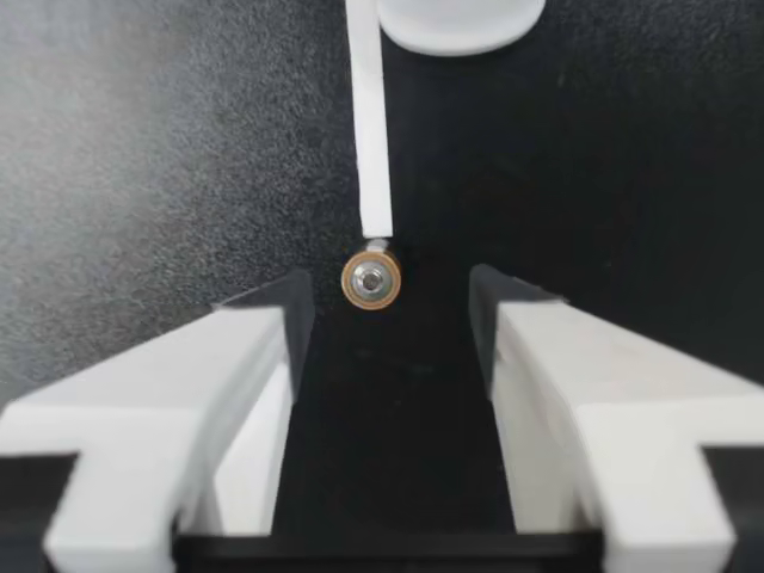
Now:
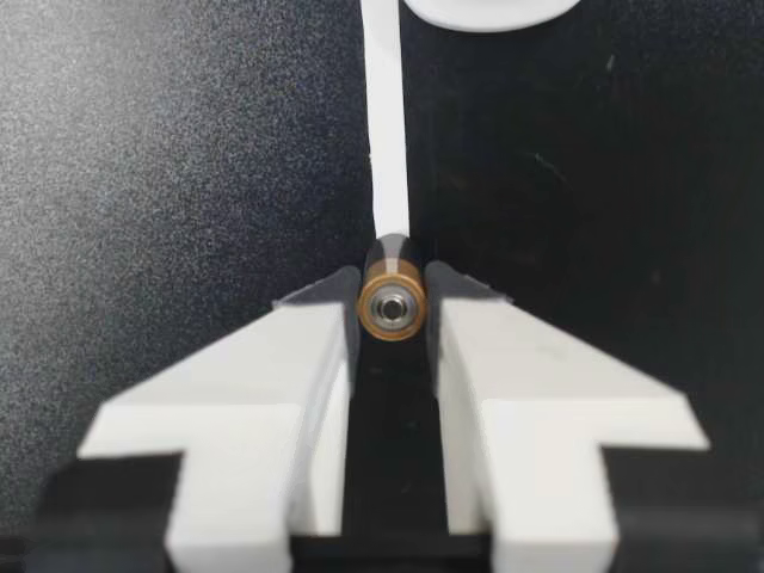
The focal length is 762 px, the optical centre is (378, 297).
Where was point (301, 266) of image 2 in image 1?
[298, 261]
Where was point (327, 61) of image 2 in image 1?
[320, 83]
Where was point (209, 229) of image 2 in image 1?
[218, 229]
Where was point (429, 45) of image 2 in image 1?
[407, 69]
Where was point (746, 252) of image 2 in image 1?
[687, 242]
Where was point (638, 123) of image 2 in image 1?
[587, 132]
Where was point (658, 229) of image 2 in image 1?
[609, 223]
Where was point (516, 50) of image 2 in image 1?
[480, 71]
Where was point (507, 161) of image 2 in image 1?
[476, 166]
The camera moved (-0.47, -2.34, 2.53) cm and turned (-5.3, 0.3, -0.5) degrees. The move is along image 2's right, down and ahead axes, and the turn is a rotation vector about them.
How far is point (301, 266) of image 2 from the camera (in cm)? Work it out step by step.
Same point in image 1: (298, 261)
Lens distortion: small
With the camera's turn undone = (298, 261) rotated by (5.3, -0.3, 0.5) degrees = (294, 189)
Shift in y = 189 - 266 = -77 px
Pixels from centre = 189 - 297 = -108 px
Depth = (focal length * move down - pixels from centre * move ahead) / shift = (762 * (-2.34) - (-108) * 2.53) / (-77) = (-1783.08 - (-273.24)) / (-77) = -1509.84 / (-77) = 19.6 cm
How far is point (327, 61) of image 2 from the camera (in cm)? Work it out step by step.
Same point in image 1: (320, 83)
Lens distortion: small
With the camera's turn undone = (320, 83) rotated by (5.3, -0.3, 0.5) degrees = (316, 4)
Shift in y = 4 - 61 = -57 px
Pixels from centre = 4 - 297 = -293 px
Depth = (focal length * move down - pixels from centre * move ahead) / shift = (762 * (-2.34) - (-293) * 2.53) / (-57) = (-1783.08 - (-741.29)) / (-57) = -1041.79 / (-57) = 18.3 cm
